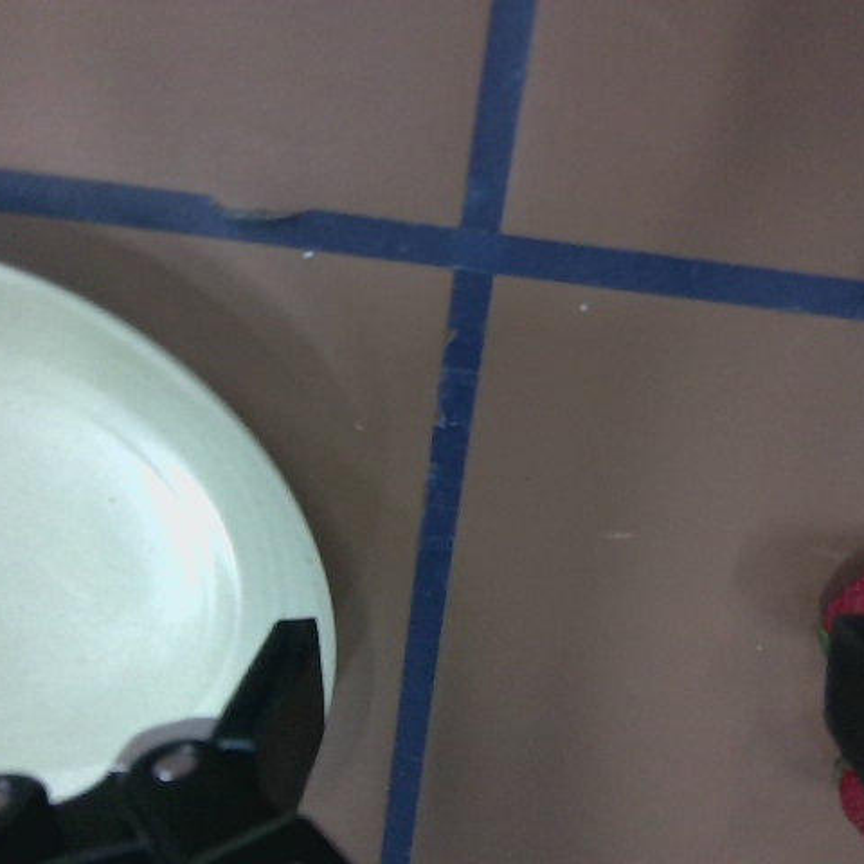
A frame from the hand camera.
(1) In this picture, the plate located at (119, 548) is left of the gripper or right? Format: JSON
Solution: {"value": "left"}
